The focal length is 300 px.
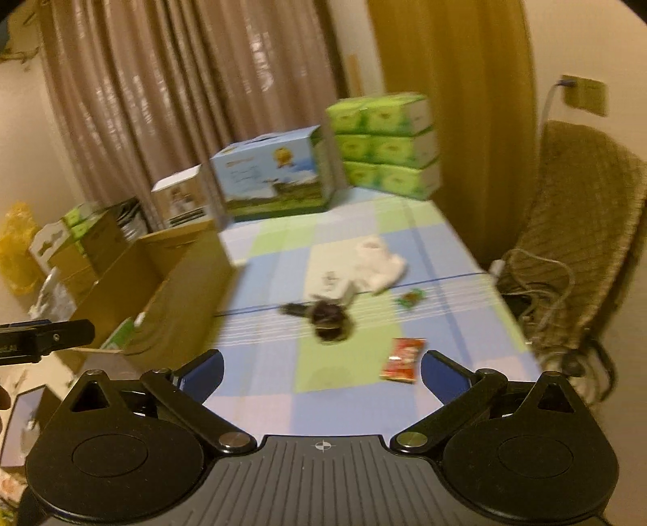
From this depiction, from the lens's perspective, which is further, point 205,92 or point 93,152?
point 93,152

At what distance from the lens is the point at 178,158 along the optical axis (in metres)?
1.548

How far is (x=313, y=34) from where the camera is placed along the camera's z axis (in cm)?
115.6

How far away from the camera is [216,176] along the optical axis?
818mm

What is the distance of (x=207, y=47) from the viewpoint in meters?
1.159

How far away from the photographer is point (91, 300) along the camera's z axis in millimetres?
446

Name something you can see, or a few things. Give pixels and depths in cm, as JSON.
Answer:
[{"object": "red packet", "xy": [402, 359], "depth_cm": 35.9}]

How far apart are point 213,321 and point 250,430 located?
0.242m

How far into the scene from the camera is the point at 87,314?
0.431m

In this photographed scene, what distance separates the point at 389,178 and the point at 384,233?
0.196 metres

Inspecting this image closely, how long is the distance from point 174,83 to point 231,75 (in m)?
0.340

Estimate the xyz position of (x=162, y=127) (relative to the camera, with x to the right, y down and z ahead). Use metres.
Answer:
(-0.926, -0.881, 1.411)

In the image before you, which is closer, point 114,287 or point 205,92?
point 114,287

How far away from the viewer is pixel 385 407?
1.069 ft

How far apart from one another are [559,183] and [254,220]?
34.42 inches

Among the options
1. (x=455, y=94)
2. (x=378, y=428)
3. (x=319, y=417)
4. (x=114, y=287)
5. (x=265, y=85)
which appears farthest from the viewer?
(x=265, y=85)

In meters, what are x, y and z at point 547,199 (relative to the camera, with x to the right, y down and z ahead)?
(0.660, -0.236, 0.685)

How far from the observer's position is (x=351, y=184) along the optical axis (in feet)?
2.815
